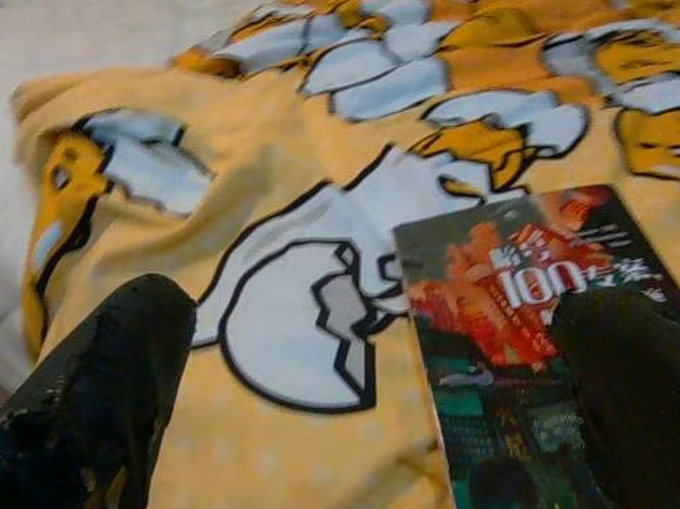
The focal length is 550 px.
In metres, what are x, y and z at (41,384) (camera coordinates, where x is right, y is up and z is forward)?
(-0.036, -0.016, 0.064)

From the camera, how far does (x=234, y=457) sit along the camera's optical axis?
269 millimetres

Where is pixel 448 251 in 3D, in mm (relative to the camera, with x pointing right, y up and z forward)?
(66, 1, 336)

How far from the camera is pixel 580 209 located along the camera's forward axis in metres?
0.334

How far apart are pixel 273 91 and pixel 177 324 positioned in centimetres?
50.4

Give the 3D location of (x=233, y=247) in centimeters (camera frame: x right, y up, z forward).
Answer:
(-7.2, 0.4, 36.5)

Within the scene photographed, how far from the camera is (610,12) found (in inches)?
25.81

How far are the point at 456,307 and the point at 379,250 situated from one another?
6.9 centimetres

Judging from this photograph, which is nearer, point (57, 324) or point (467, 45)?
point (57, 324)

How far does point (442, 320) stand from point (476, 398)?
0.162 ft

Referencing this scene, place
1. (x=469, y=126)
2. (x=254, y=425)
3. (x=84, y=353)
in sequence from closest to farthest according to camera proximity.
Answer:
(x=84, y=353) → (x=254, y=425) → (x=469, y=126)

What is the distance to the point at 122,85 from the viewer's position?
48.1 cm

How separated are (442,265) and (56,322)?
0.820 feet

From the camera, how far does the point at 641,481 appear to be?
77mm

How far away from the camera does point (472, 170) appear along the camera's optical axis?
0.422m

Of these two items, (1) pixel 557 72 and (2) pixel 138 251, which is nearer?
(2) pixel 138 251

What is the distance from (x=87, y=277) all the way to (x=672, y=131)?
0.446 metres

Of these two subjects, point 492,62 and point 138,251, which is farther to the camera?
point 492,62

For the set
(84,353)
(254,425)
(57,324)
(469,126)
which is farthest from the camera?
(469,126)

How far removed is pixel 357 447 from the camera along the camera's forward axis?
0.264m

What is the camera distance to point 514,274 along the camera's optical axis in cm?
31.6

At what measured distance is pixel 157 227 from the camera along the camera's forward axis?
36.3cm

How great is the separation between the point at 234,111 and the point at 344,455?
0.328 meters
